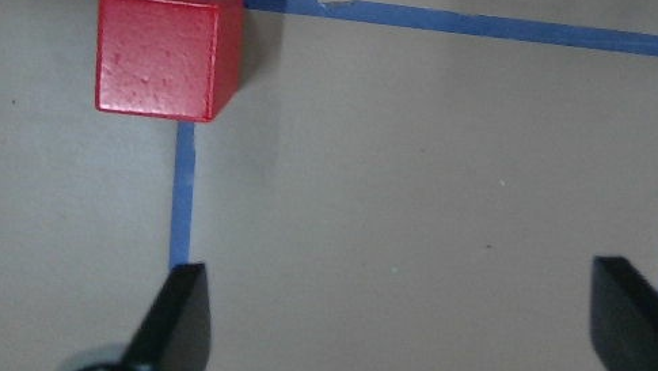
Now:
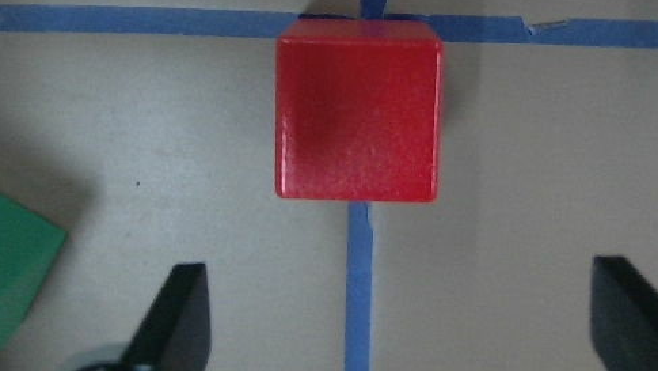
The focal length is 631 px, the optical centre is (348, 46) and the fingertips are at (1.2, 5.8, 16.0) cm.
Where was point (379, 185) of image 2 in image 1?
[170, 106]
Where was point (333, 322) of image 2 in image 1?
[161, 222]
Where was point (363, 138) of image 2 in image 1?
[159, 71]
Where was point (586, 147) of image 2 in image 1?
[362, 101]
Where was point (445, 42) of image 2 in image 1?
[254, 10]
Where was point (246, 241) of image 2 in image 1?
[95, 151]
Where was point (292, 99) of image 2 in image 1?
[107, 38]
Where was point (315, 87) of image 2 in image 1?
[125, 30]
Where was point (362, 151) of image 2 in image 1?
[158, 81]
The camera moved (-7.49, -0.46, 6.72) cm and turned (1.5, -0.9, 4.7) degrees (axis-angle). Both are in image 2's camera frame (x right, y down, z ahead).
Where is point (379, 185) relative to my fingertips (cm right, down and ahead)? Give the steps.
Same point in image 1: (170, 106)
Lens distortion: small
Corrected for the turn = (170, 106) rotated by (-1.5, 0.9, -4.7) degrees = (186, 136)
Parallax in x = 186 − 379 = -193 px
Pixels from centre = 186 − 348 = -162 px
Depth = (focal length × move right − pixels from centre × move ahead) ÷ parallax = (631 × (-7.49) − (-162) × 6.72) ÷ (-193) = (-4726.19 − (-1088.64)) ÷ (-193) = -3637.55 ÷ (-193) = 18.8 cm
Right of the camera = (x − centre x) × depth ÷ focal length = (379 − 348) × 18.8 ÷ 631 = 0.9 cm
Down from the camera = (y − centre y) × depth ÷ focal length = (185 − 46) × 18.8 ÷ 631 = 4.1 cm
From the fingertips = (right, down, depth) − fingertips = (0.9, 4.1, 18.8) − (1.2, 5.8, 16.0) = (-0.3, -1.7, 2.8) cm
Would the fingertips close on that exact spot? no
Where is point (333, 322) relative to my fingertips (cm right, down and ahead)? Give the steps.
Same point in image 1: (161, 222)
Lens distortion: small
Corrected for the turn = (161, 222) rotated by (-1.5, 0.9, -4.7) degrees = (186, 254)
Parallax in x = 186 − 333 = -147 px
Pixels from centre = 186 − 348 = -162 px
Depth = (focal length × move right − pixels from centre × move ahead) ÷ parallax = (631 × (-7.49) − (-162) × 6.72) ÷ (-147) = (-4726.19 − (-1088.64)) ÷ (-147) = -3637.55 ÷ (-147) = 24.7 cm
Right of the camera = (x − centre x) × depth ÷ focal length = (333 − 348) × 24.7 ÷ 631 = -0.6 cm
Down from the camera = (y − centre y) × depth ÷ focal length = (322 − 46) × 24.7 ÷ 631 = 10.8 cm
From the fingertips = (right, down, depth) − fingertips = (-0.6, 10.8, 24.7) − (1.2, 5.8, 16.0) = (-1.8, 5.0, 8.7) cm
Would the fingertips close on that exact spot? no
